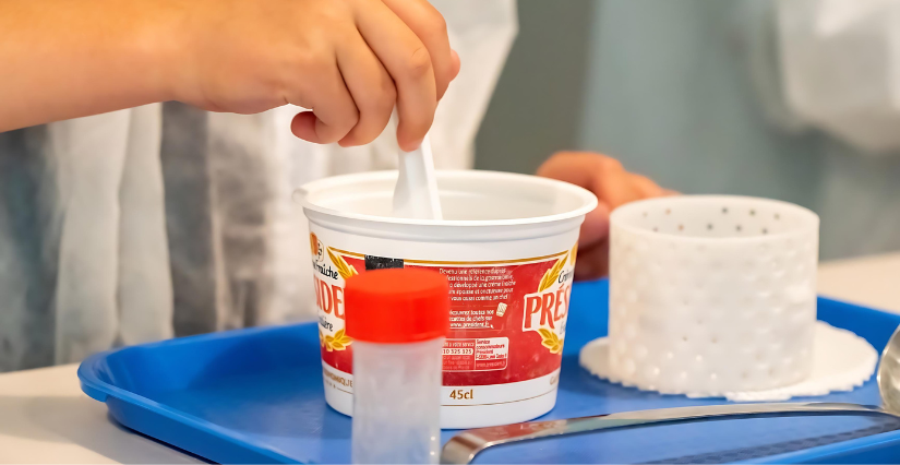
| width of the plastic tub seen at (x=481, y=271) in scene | 0.121 m |
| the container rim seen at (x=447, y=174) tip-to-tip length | 0.131 m |
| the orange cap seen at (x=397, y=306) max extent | 0.034 m |
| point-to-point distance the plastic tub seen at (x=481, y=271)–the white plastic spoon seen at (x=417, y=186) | 0.057 m |
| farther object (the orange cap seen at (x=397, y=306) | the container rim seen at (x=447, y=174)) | the container rim |
